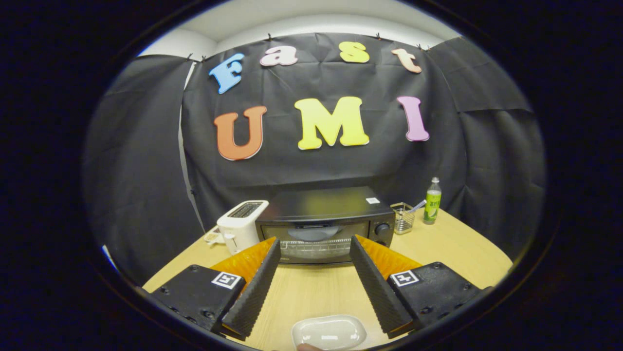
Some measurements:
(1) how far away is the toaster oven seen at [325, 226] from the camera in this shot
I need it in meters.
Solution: 0.324 m
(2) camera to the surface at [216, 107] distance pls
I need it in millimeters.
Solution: 713 mm
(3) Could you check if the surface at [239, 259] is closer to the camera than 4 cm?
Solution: no
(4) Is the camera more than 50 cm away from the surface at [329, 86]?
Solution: yes
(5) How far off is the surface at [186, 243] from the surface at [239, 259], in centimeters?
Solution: 89.5 cm
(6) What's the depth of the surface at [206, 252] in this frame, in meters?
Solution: 0.415 m
